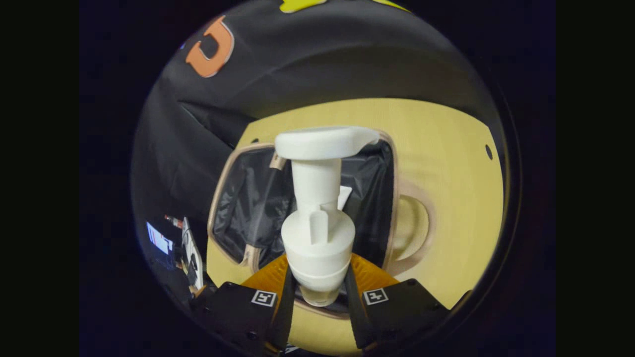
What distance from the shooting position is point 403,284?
74 millimetres

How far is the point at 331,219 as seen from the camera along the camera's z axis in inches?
3.30

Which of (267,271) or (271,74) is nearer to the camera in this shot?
(267,271)

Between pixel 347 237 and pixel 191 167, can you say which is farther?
pixel 191 167

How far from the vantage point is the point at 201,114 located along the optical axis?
0.43 m

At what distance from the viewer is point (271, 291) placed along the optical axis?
80mm

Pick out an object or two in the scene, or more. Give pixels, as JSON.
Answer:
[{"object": "open suitcase", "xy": [247, 198]}]

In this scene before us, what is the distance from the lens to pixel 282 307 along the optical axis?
0.07m

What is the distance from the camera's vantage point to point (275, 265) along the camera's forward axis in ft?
0.37

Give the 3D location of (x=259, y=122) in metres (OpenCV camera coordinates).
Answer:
(-0.214, -0.304, 0.537)

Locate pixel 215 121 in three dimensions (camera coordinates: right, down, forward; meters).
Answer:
(-0.399, -0.326, 0.496)

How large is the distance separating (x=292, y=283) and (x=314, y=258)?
0.128 feet

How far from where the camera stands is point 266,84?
0.43 meters

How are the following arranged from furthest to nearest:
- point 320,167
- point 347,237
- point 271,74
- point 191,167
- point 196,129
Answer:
1. point 191,167
2. point 196,129
3. point 271,74
4. point 347,237
5. point 320,167

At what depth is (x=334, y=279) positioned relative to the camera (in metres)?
0.10

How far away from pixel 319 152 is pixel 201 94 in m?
0.63

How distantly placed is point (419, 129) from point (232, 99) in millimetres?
610

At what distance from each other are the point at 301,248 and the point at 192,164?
86.8cm
